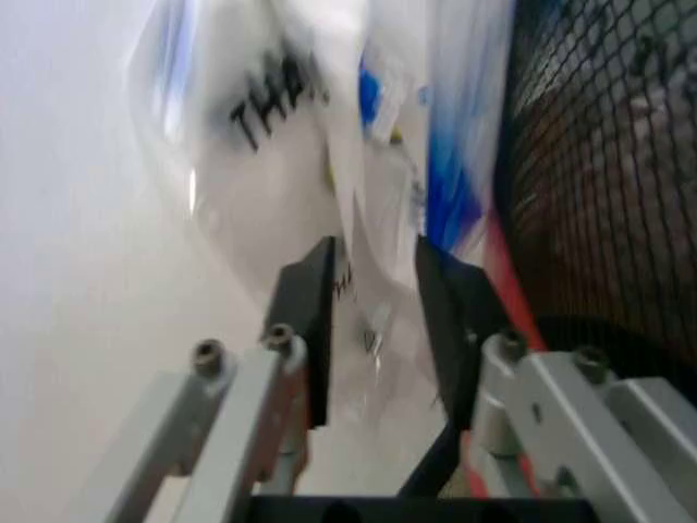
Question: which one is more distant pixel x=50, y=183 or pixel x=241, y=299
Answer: pixel x=241, y=299

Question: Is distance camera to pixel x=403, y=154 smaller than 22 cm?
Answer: no

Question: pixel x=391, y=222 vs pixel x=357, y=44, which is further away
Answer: pixel x=391, y=222

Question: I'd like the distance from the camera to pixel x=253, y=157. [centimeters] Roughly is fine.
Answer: about 27 cm

